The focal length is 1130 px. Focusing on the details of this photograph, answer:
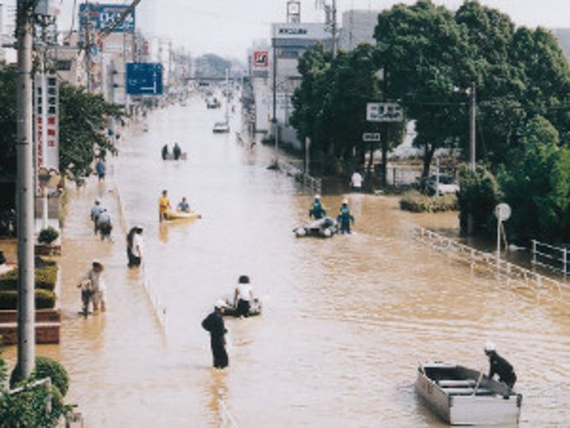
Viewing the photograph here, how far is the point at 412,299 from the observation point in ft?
91.6

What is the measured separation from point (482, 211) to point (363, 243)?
5077 millimetres

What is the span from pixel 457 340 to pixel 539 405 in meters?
4.94

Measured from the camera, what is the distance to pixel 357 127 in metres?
58.8

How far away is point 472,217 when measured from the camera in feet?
133

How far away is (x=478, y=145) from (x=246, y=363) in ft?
112

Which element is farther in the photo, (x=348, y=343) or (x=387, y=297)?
(x=387, y=297)

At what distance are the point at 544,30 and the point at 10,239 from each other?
28.7 metres

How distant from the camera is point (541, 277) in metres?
30.2

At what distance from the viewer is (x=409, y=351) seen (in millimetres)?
22219

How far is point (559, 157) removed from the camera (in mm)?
34000

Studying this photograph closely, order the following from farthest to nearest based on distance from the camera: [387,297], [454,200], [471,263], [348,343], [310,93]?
[310,93] > [454,200] > [471,263] > [387,297] > [348,343]

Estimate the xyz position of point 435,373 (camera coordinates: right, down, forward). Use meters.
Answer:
(2.52, 2.68, 18.92)

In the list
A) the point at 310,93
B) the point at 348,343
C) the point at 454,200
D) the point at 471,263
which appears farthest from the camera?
the point at 310,93

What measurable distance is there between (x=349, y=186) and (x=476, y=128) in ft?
28.1

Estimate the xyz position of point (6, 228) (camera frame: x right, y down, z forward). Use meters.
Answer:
(-8.95, 0.48, 36.25)

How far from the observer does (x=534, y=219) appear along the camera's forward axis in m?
35.3

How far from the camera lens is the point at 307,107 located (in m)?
66.8

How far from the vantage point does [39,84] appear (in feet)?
102

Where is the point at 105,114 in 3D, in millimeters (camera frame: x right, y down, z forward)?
(-6517, -3626, 41094)

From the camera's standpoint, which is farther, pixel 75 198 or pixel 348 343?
pixel 75 198

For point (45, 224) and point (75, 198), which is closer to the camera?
point (45, 224)

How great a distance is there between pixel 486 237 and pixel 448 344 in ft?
56.9
